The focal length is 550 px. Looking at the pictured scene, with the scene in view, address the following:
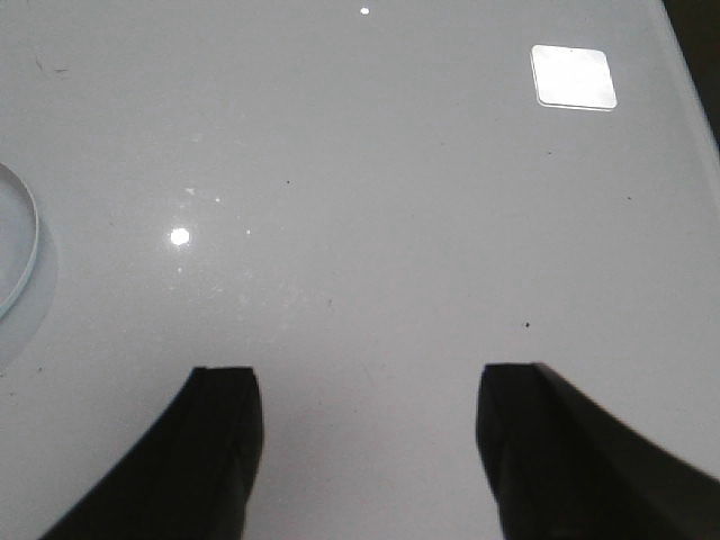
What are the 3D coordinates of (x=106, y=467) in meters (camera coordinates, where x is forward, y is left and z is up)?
(0.350, 0.156, -0.132)

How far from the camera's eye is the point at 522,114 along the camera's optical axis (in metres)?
0.525

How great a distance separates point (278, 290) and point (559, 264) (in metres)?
0.226

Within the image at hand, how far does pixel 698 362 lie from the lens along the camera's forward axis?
0.418 m

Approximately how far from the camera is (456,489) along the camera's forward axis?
1.181 ft

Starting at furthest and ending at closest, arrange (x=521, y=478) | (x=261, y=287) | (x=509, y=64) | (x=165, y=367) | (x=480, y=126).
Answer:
(x=509, y=64) → (x=480, y=126) → (x=261, y=287) → (x=165, y=367) → (x=521, y=478)

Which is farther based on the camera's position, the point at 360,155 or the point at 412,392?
the point at 360,155

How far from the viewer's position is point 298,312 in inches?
16.11

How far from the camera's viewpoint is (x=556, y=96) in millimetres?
541

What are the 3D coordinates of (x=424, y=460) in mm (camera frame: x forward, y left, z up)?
(367, -45, -134)

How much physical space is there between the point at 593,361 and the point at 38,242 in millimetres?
423

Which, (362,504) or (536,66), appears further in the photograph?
(536,66)

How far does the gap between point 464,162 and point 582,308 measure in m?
0.159

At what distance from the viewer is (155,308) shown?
1.318 feet

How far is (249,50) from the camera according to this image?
536mm

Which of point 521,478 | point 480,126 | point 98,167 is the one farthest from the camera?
point 480,126

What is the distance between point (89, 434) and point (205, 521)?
328 mm

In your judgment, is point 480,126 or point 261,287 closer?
point 261,287

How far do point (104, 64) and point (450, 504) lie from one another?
0.469 metres

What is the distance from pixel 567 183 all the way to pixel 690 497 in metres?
0.452

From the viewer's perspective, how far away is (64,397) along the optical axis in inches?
14.46

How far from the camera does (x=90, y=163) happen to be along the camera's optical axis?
45.8cm

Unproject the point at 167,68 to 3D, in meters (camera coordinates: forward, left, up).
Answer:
(0.515, 0.175, 0.174)
